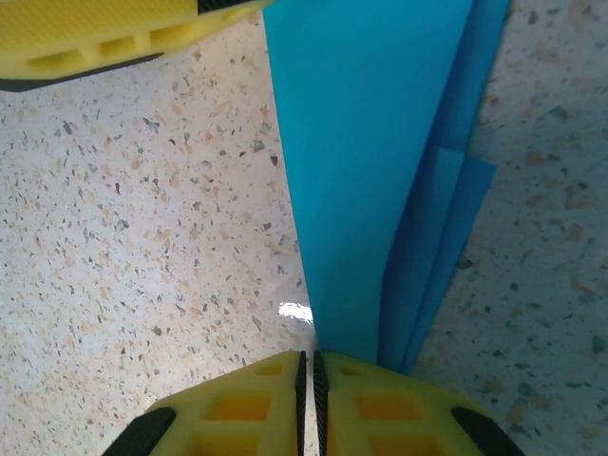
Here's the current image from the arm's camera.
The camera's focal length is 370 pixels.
How far is point (60, 375) located from point (288, 304) (cm)? Leave out the unit.
Answer:
12.8
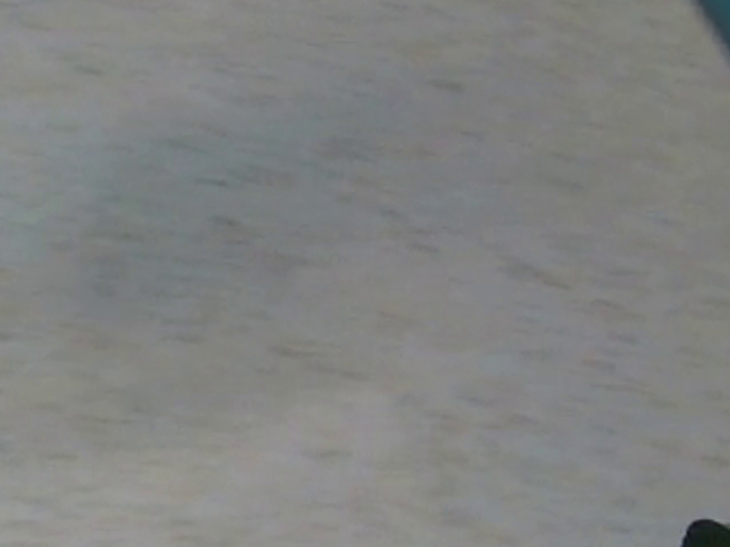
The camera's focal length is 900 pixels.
How far is point (637, 545) located from point (548, 44) (cm)? Leave out the unit.
Answer:
18.8
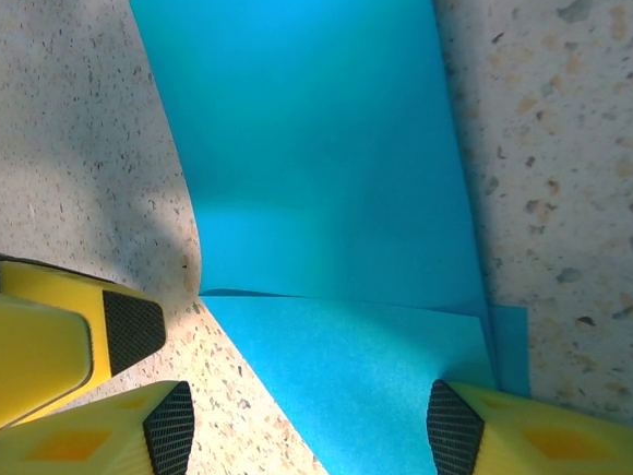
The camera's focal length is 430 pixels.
How far is point (404, 130) located from point (144, 450) (cm)? Leave out the unit.
Answer:
7.6
